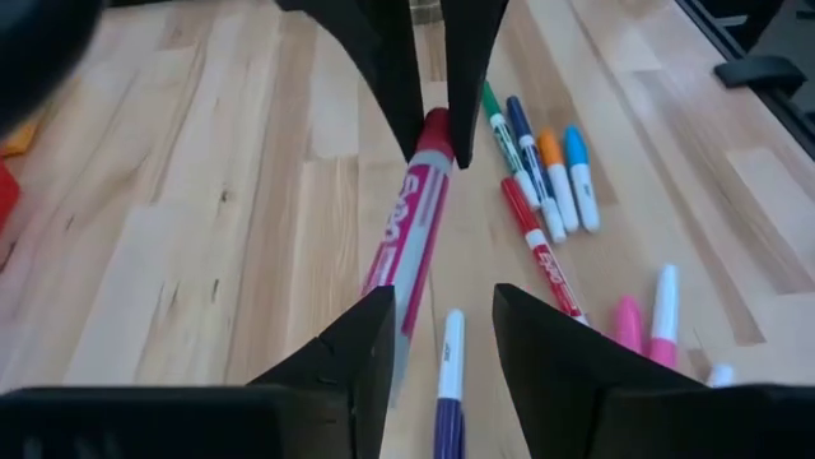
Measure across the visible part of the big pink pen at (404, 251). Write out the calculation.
Actual span ≈ 1.6 cm
Edge pixels: (380, 246), (430, 258)
Span in pixels = √((430 − 380)² + (258 − 246)²) = 51 px
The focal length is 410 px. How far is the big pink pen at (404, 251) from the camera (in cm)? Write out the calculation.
Depth = focal length × actual span / span in pixels = 410 × 1.6 / 51 = 12.9 cm
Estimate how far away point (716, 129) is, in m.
0.31
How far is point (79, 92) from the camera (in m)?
0.40
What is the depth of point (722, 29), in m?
0.37
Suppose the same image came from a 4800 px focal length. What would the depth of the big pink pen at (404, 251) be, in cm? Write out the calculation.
Depth = focal length × actual span / span in pixels = 4800 × 1.6 / 51 = 150.6 cm
